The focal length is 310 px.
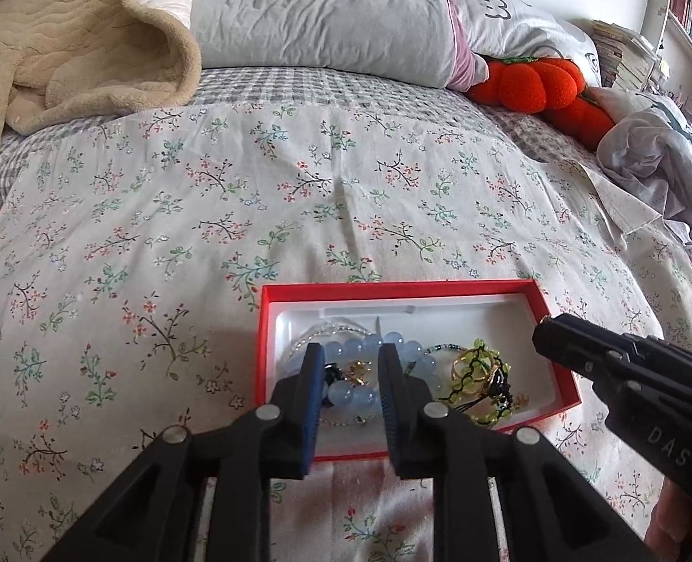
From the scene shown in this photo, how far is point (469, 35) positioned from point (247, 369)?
818mm

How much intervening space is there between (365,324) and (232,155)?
261mm

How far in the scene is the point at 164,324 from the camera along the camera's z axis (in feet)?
0.631

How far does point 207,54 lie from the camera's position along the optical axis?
444mm

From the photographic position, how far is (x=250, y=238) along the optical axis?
0.257 metres

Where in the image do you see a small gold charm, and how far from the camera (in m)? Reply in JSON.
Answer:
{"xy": [357, 371], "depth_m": 0.149}

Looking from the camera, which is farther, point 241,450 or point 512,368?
point 512,368

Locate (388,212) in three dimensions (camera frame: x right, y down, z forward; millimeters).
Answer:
(43, -69, 304)

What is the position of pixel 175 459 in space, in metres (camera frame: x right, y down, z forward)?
(-0.041, 0.042, 0.056)

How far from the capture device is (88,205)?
0.263 meters

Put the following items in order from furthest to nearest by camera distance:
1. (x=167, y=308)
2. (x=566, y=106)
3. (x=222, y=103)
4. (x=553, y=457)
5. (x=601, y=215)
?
(x=566, y=106) > (x=601, y=215) > (x=222, y=103) > (x=167, y=308) > (x=553, y=457)

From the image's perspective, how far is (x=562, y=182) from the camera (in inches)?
15.99

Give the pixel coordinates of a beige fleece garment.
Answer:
[78,57]

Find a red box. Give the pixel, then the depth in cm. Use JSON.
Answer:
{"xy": [399, 287], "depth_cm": 17.3}

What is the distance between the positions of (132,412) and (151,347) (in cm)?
4.9

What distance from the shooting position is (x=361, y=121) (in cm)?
35.0

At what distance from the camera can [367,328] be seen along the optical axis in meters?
0.176

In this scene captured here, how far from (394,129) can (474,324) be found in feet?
0.929

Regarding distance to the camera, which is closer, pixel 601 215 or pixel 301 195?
pixel 301 195

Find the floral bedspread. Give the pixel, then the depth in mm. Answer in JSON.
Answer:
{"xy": [263, 202], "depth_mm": 304}

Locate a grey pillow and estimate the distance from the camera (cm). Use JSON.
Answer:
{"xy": [322, 17], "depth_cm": 42.5}

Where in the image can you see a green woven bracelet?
[482,362]

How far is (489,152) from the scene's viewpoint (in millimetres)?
376
